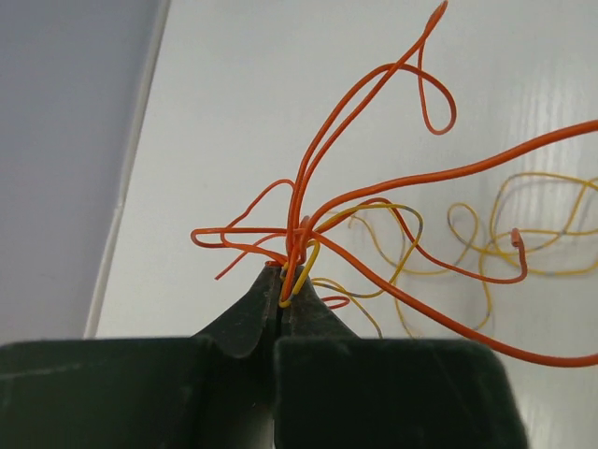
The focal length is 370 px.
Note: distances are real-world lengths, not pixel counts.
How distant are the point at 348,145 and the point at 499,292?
15.1 cm

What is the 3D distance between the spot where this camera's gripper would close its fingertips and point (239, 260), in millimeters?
203

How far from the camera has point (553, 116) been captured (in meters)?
0.202

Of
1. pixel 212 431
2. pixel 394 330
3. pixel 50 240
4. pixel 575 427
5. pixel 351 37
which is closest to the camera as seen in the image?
pixel 212 431

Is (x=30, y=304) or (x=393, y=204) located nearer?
(x=393, y=204)

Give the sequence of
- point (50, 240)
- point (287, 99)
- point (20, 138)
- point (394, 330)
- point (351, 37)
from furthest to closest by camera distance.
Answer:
1. point (50, 240)
2. point (20, 138)
3. point (287, 99)
4. point (351, 37)
5. point (394, 330)

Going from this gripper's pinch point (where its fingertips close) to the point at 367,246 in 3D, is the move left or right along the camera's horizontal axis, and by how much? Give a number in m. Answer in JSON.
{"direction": "right", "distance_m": 0.053}

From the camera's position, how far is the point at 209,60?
44.1 centimetres

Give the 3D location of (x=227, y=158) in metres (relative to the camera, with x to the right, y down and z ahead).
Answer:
(-0.078, -0.075, 0.384)

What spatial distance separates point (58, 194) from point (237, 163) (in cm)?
30.8

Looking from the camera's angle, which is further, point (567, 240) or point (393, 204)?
point (393, 204)

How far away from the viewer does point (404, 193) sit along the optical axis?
25.0 cm

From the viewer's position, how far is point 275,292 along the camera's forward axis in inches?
4.24

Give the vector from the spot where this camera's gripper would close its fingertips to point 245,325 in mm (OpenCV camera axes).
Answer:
(-7, 6, -66)

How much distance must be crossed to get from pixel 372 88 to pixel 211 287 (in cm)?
23.6

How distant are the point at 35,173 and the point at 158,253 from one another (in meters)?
0.216

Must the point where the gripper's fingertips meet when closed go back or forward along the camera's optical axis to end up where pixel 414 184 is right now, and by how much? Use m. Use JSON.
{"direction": "forward", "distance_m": 0.096}

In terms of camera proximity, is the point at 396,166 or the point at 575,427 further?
the point at 396,166

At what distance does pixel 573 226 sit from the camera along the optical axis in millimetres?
188

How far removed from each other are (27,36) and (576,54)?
58.8cm

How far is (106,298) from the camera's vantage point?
0.506 metres

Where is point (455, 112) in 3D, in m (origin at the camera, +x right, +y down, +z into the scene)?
(0.100, -0.076, 0.237)

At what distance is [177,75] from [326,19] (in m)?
0.249

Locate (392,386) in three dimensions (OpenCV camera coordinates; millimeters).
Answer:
(8, 13, 31)

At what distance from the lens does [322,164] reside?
11.79 inches

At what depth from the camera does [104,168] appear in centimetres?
55.1

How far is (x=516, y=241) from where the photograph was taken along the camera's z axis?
0.664 ft
